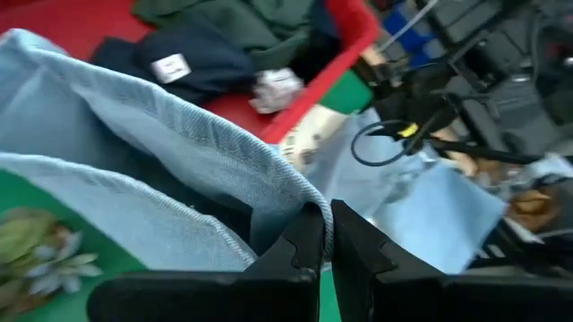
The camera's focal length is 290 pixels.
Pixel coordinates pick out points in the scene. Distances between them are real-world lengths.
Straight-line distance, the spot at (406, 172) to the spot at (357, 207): 19.0 centimeters.
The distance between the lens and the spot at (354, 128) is 59.9 centimeters.
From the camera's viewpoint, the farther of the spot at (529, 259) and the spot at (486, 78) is the spot at (529, 259).
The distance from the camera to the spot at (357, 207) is 59.2 centimeters.
